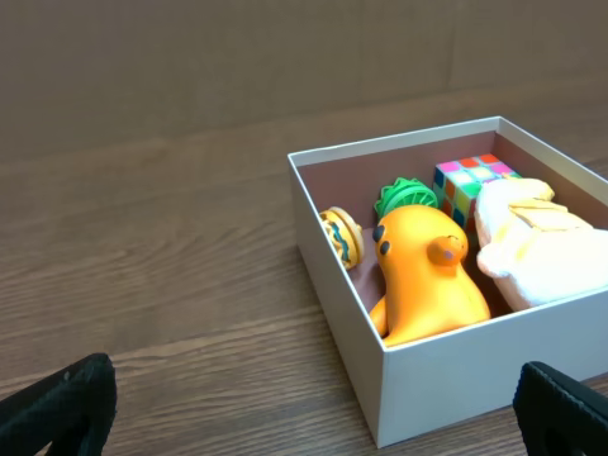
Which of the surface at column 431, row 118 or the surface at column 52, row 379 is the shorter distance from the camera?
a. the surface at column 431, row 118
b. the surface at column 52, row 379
b
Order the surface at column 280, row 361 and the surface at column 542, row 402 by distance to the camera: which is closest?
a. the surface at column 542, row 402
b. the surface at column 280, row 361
a
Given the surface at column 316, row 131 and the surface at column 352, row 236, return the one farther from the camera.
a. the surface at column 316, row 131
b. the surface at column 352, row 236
a
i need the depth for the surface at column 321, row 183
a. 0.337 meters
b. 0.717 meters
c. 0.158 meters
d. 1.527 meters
a
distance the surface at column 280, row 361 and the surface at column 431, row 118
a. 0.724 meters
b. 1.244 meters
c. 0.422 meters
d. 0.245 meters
c
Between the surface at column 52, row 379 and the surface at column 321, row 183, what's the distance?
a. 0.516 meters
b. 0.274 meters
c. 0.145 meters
b
